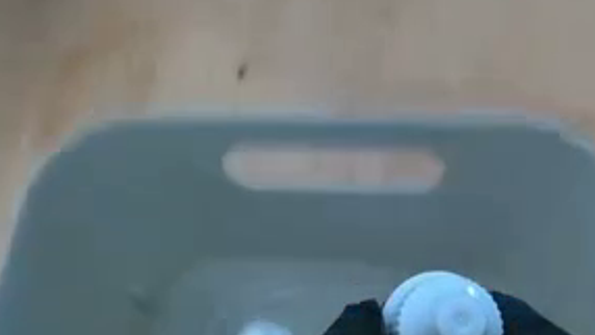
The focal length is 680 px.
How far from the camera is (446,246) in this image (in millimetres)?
201

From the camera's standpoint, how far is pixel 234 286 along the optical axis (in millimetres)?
219

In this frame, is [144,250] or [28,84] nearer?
[144,250]

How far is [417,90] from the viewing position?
0.251m

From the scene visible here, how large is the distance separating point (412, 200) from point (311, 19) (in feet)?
0.371

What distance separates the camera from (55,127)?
0.265 meters

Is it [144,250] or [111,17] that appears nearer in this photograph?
[144,250]

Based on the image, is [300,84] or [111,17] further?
[111,17]

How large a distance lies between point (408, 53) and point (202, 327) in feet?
0.421

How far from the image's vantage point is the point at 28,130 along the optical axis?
0.266 m

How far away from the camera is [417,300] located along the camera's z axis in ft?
0.289

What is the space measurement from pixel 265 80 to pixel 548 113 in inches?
4.20

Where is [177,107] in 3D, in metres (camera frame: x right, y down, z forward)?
(-0.044, -0.022, 0.262)

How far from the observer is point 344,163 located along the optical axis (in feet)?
0.784

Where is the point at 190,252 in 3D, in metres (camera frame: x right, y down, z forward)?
(-0.033, 0.027, 0.214)

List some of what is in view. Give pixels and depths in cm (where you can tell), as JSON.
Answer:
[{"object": "white-capped dropper bottle", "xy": [437, 331], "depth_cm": 8.5}, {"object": "clear tray", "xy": [80, 265]}]

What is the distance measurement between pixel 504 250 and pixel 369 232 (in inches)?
1.60

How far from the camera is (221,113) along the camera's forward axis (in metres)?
0.258
